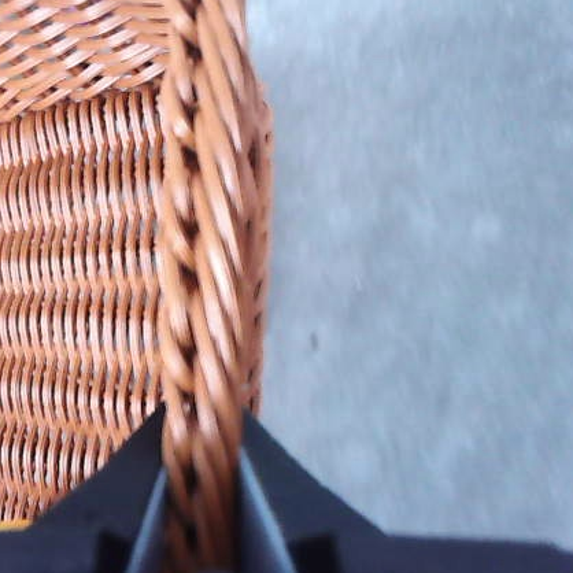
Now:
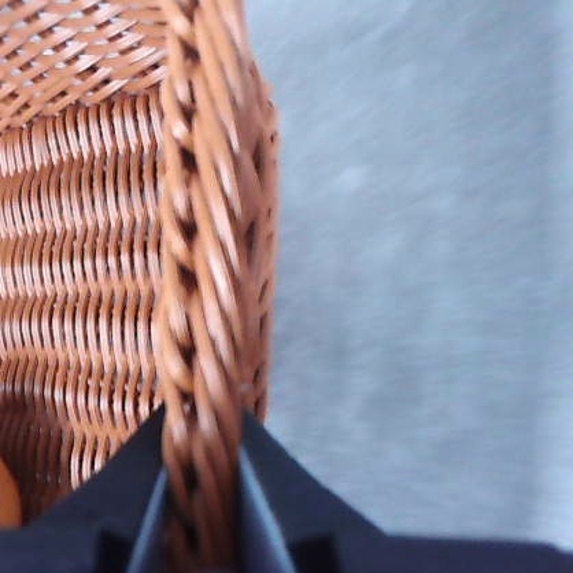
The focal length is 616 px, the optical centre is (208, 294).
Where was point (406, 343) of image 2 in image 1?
[511, 410]
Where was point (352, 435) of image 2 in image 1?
[439, 488]
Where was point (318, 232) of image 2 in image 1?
[436, 275]
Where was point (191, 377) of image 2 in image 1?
moved
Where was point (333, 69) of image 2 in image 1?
[482, 103]
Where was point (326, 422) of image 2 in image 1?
[414, 469]
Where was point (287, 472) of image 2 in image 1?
on the gripper
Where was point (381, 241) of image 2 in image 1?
[503, 301]
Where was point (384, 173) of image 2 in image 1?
[519, 229]
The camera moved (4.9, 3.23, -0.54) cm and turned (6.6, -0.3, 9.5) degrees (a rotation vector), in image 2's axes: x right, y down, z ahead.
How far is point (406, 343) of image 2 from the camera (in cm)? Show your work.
In image 1: (511, 410)
Lens distortion: small
Corrected for the turn = (511, 410) rotated by (-6.6, 0.3, -9.5) degrees = (544, 431)
Disparity in x = 544 - 406 = 138 px
Pixels from centre = 544 - 208 = 336 px
Depth = (focal length × move right - pixels from centre × move ahead) / disparity = (616 × 4.9 - 336 × (-0.54)) / 138 = (3018.4 - (-181.44)) / 138 = 3199.84 / 138 = 23.2 cm
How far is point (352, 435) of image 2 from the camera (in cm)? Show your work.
In image 1: (439, 488)
Lens distortion: small
Corrected for the turn = (439, 488) rotated by (-6.6, 0.3, -9.5) degrees = (488, 526)
Disparity in x = 488 - 352 = 136 px
Pixels from centre = 488 - 208 = 280 px
Depth = (focal length × move right - pixels from centre × move ahead) / disparity = (616 × 4.9 - 280 × (-0.54)) / 136 = (3018.4 - (-151.2)) / 136 = 3169.6 / 136 = 23.3 cm
